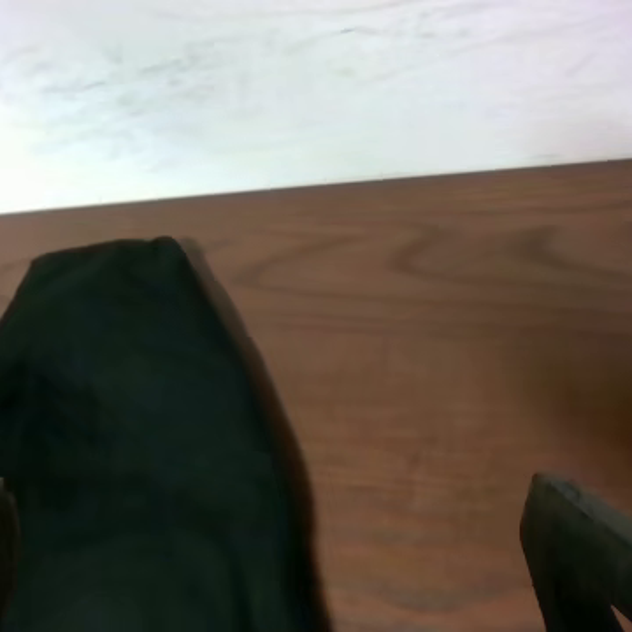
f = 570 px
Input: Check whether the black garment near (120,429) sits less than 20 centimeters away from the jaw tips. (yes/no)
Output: No
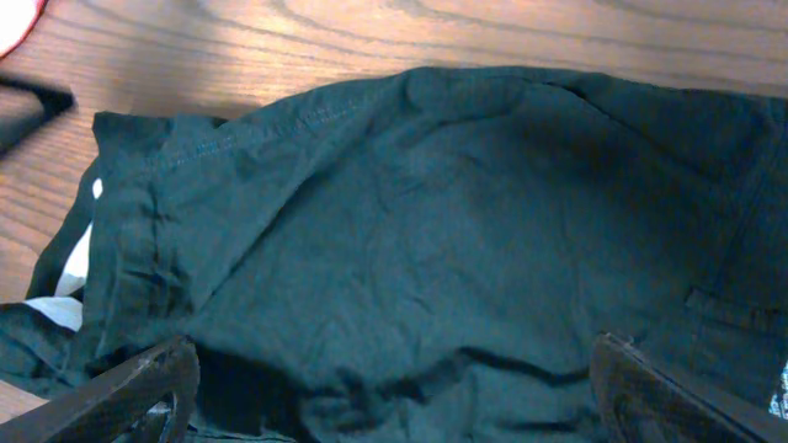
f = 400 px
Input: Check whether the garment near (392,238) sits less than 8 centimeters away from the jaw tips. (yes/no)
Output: No
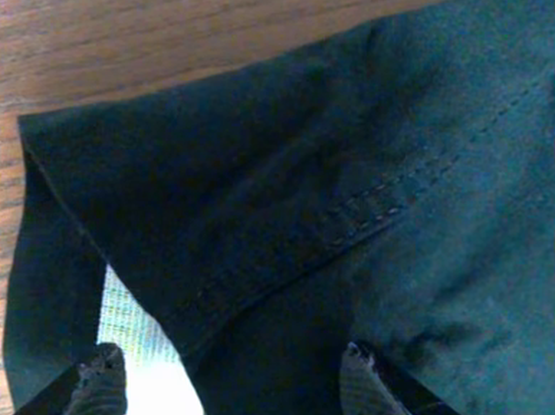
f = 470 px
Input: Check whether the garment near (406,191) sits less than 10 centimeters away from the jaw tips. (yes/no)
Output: Yes
